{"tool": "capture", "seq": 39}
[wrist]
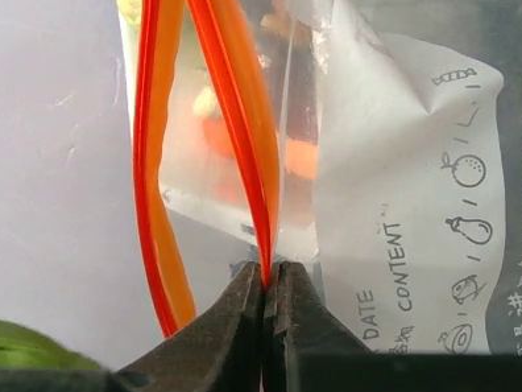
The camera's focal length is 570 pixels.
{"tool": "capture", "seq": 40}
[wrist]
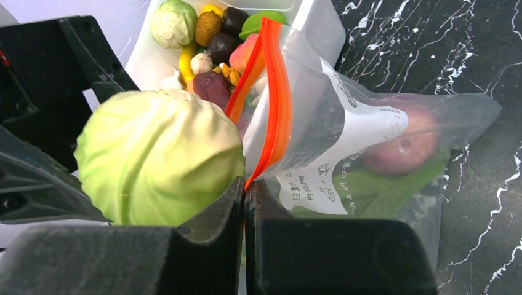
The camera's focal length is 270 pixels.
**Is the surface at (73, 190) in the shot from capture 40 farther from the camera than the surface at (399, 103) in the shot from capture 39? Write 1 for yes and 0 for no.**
0

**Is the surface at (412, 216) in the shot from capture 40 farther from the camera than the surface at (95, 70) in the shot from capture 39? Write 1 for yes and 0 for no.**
0

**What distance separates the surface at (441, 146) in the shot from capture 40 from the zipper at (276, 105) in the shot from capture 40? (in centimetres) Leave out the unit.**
26.1

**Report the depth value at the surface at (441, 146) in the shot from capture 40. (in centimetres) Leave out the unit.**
29.5

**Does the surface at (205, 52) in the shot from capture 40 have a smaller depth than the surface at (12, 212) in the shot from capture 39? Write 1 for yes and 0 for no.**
1

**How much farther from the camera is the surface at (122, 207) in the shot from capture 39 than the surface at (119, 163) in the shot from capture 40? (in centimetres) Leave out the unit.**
61.7

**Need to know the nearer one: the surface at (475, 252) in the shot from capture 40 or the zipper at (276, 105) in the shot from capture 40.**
zipper at (276, 105) in the shot from capture 40

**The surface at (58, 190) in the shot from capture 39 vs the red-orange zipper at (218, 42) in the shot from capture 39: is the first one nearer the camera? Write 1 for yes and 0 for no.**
0

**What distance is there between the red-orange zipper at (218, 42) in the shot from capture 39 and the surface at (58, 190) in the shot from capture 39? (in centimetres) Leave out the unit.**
62.3

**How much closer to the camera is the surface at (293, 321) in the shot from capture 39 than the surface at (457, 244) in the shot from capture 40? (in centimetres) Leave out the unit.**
18.8

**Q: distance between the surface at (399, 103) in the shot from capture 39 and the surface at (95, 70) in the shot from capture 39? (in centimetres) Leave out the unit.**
60.0

